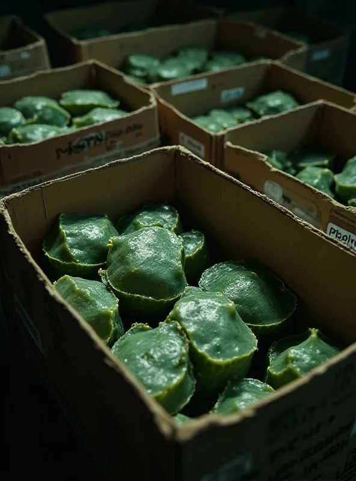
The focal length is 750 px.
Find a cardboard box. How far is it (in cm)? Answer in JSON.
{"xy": [320, 34], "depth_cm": 151.7}
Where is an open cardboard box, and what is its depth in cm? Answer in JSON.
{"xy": [195, 37], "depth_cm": 147.2}
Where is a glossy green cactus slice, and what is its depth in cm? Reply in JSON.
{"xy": [214, 339], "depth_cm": 78.9}
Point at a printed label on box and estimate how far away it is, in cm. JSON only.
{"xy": [29, 325], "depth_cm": 86.2}
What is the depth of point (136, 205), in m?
0.980
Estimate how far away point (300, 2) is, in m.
1.618
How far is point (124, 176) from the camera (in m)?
0.948
